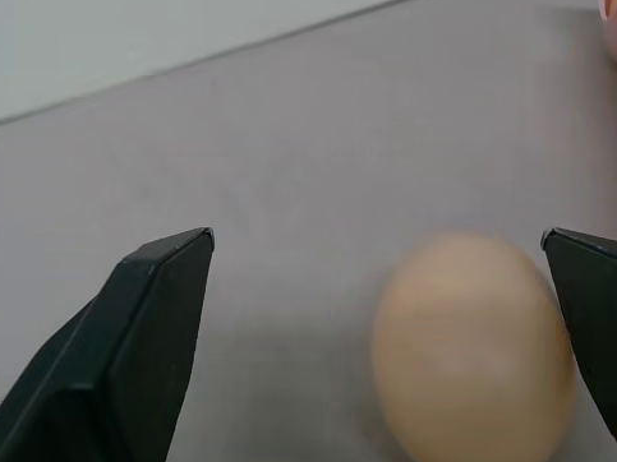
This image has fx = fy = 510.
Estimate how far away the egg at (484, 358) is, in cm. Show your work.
Real size ≈ 3.5 cm
Edges: (377, 392), (565, 333)
Apparent size = √((565 - 377)² + (392 - 333)²) = 197 px
Depth = focal length × real size / apparent size = 510 × 3.5 / 197 = 9.1 cm
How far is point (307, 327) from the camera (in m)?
0.116
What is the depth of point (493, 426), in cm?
8.0
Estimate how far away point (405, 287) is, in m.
0.098
